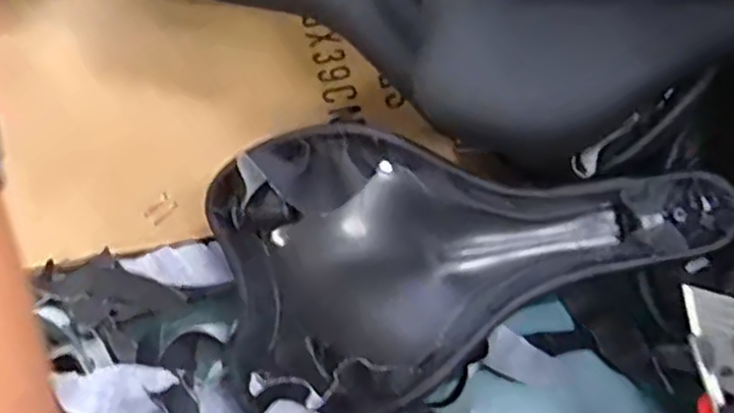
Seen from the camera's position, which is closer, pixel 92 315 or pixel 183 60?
pixel 92 315

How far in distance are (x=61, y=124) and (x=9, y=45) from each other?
0.174ft

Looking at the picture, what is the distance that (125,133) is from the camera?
0.401 meters

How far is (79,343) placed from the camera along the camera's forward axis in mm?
353

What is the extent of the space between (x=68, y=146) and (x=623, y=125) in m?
0.290

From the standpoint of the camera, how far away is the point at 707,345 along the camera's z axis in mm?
303

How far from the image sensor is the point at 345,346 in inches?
13.75

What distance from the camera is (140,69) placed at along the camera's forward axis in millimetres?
406

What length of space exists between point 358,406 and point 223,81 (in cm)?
20.0

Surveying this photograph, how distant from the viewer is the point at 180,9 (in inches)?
16.64

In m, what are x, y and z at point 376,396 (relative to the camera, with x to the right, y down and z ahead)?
(0.004, 0.084, 0.323)

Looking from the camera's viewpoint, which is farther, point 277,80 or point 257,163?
point 277,80

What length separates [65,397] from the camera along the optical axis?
1.071ft

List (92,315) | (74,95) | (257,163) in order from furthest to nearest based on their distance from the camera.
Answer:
(74,95) → (92,315) → (257,163)

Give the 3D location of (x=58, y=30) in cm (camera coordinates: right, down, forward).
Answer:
(-17.3, -9.9, 40.3)

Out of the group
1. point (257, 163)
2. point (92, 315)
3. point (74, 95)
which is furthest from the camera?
point (74, 95)

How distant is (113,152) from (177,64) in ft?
0.202

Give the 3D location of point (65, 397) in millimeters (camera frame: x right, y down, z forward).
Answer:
(-139, 88, 326)

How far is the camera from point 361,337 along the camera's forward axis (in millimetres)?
350

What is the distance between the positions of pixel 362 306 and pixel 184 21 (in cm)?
19.8

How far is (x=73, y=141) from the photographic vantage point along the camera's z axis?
396 millimetres
